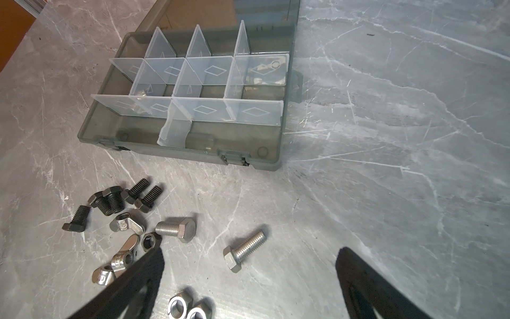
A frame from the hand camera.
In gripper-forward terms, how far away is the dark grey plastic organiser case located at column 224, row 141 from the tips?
18.4 centimeters
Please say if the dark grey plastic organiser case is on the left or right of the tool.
Left
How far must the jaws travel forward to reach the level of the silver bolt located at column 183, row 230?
9.2 centimeters
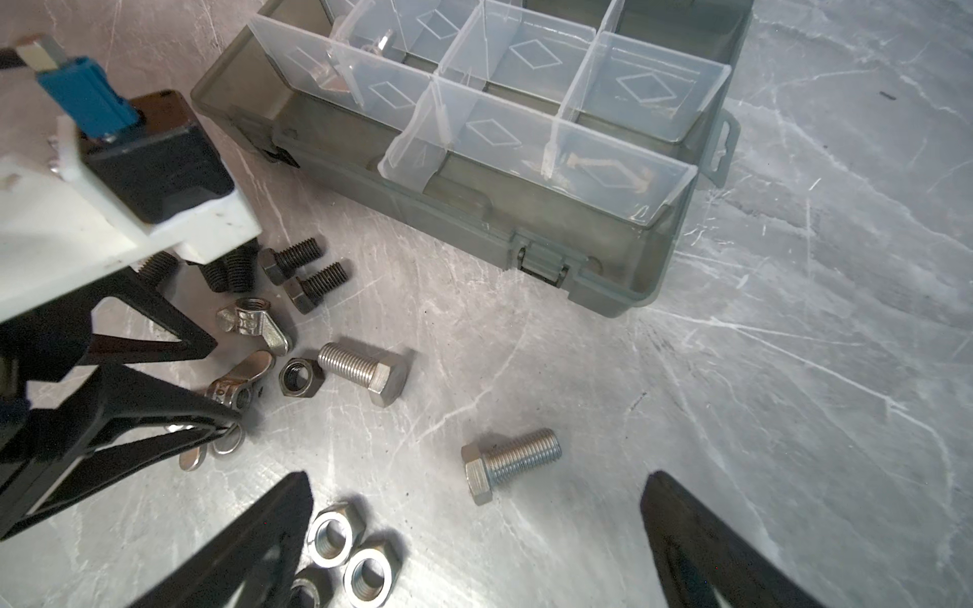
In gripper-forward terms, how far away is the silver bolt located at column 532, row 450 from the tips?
6.0 centimeters
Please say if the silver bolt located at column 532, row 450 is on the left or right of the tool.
Right
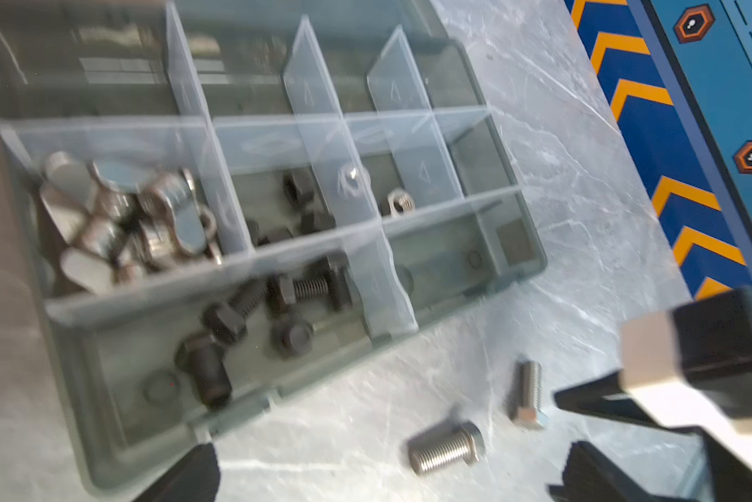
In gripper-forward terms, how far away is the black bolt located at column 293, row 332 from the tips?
10.7 centimeters
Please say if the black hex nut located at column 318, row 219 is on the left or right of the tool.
Left
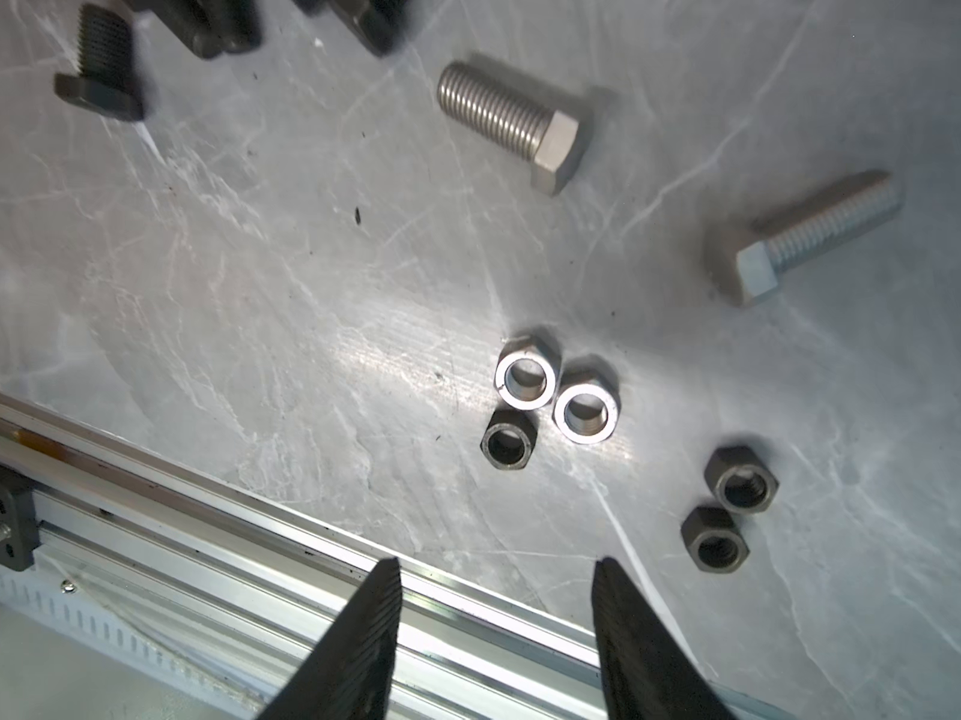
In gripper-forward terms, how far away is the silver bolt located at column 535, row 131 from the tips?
7.6 centimeters
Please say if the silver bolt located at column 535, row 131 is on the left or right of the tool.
Right
